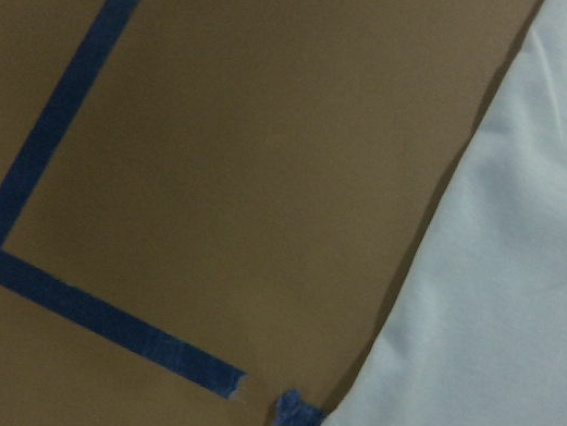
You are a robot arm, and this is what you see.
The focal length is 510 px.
The 3D distance between pixel (189, 303) and pixel (359, 297) comes to 56 mm.
Along the camera's viewing axis, pixel (532, 64) is 174 mm out.
From pixel (378, 388) to pixel (160, 229) it is 89 mm.
In this image, the depth of pixel (189, 303) is roughly 167 mm.
Pixel (432, 327) lies at a distance from pixel (371, 280) of about 25 mm.
In camera coordinates, pixel (432, 327) has a depth of 168 mm.
The camera is separated from pixel (371, 280) by 170 mm.
